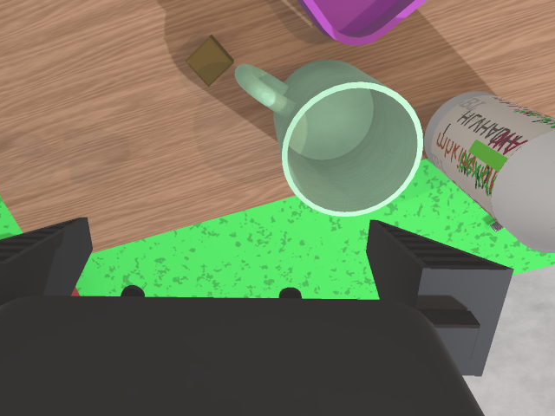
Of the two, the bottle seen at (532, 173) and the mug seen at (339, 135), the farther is the mug.
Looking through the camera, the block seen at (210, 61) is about 276 mm away.
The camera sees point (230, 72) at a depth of 302 mm.
